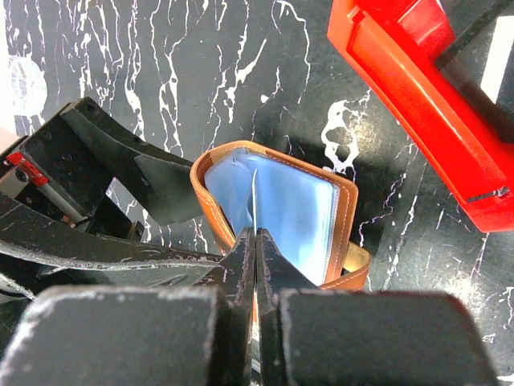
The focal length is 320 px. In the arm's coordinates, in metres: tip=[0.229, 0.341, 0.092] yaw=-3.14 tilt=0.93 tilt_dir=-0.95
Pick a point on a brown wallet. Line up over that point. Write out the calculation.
Brown wallet: pixel (348, 257)
Going straight down, the gripper lands at: (287, 226)
Gap right in the picture ≈ 0.021 m
Gap up in the picture ≈ -0.023 m
Picture right, in the arm's axes = (cos(yaw), sin(yaw)) = (cos(-3.14), sin(-3.14)) = (-1.000, -0.002)
Picture up, in the arm's axes = (-sin(yaw), cos(yaw)) = (0.002, -1.000)
Move = gap right · picture right + gap up · picture up = 0.021 · (-1.000, -0.002) + (-0.023) · (0.002, -1.000) = (-0.021, 0.023) m
New position = tip + move = (0.229, 0.341) + (-0.021, 0.023) = (0.208, 0.364) m
Length of the move = √((-0.021)² + 0.023²) = 0.031 m
Lined up before the move (within 0.02 m)? 0.031 ≥ 0.02, so no
